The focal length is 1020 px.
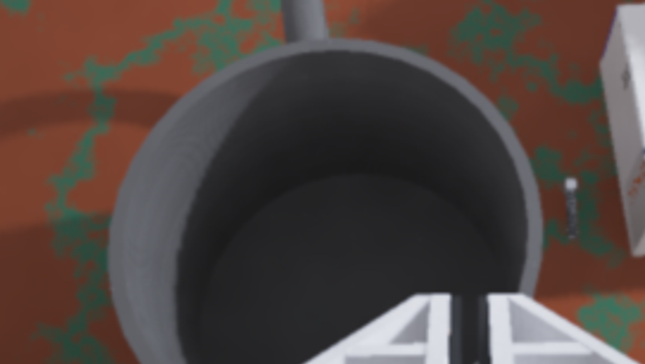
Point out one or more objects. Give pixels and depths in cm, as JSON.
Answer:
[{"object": "mug", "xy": [315, 213], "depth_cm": 29.8}, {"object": "bolt", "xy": [572, 220], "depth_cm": 28.9}]

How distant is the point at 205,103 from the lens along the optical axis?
0.233 meters

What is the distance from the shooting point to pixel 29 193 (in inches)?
12.36

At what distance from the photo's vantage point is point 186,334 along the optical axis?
0.271 m

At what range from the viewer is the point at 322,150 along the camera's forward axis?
0.284m

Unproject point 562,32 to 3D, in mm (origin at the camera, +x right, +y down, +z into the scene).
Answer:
(76, -47, 316)

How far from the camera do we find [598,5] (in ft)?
1.043

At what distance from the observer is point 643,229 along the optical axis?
268 millimetres

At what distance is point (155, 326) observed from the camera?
234 millimetres

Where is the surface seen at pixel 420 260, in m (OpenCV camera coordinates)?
(0.028, 0.022, 0.289)

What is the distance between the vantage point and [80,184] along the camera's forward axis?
0.313 metres
